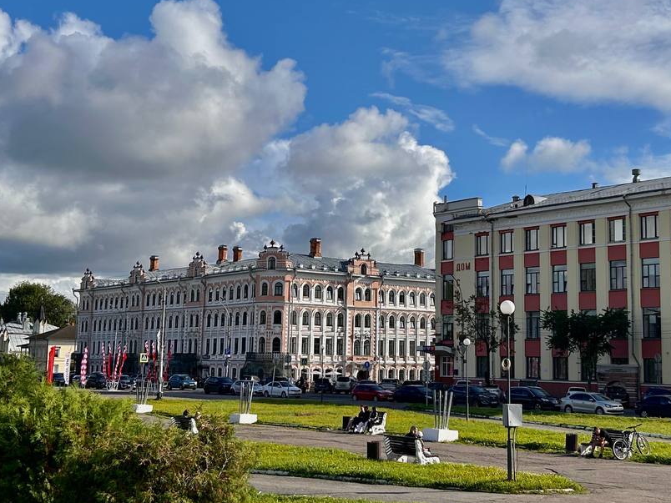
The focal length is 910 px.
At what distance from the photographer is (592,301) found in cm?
6705

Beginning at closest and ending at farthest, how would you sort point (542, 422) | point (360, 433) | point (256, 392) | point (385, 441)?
point (385, 441) < point (360, 433) < point (542, 422) < point (256, 392)

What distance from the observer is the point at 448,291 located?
7894cm

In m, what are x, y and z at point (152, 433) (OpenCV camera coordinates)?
(-2.39, 2.38, 12.35)

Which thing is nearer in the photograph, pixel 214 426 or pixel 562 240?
pixel 214 426

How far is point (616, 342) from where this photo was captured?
64562 millimetres

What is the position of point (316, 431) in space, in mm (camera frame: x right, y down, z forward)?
(-727, 7260, 37500)

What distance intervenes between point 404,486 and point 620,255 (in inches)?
1931

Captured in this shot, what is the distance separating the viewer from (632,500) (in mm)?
18622

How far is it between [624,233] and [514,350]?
1360 cm

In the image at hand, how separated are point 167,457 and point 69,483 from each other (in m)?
1.60

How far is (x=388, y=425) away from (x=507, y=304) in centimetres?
1852

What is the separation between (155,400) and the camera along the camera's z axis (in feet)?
199

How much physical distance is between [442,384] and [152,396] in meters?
22.0

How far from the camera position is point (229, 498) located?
39.3ft

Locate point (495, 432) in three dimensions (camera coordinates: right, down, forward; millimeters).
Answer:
(6503, 7343, 37214)

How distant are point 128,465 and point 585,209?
60482 mm

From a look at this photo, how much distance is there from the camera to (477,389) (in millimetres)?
60887

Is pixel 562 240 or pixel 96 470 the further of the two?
pixel 562 240

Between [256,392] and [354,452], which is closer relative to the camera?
[354,452]

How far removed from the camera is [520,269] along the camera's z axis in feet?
240

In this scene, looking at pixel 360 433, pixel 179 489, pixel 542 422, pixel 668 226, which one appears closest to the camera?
pixel 179 489

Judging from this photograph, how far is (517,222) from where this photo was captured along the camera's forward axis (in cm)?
7347
